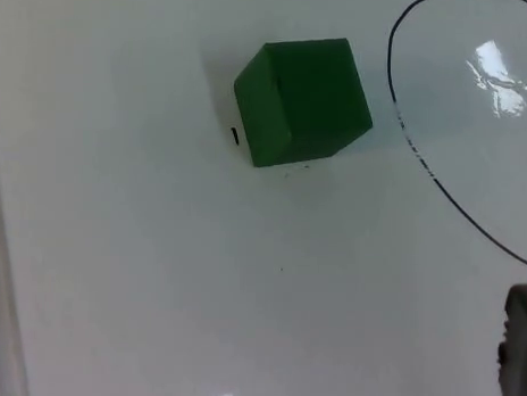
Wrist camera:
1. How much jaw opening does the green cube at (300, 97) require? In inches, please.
about 2.6 in
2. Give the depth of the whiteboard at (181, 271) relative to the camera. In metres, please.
about 0.343 m
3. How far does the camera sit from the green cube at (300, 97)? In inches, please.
about 13.5 in
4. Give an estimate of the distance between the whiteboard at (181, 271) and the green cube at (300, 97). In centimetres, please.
about 10.4 cm
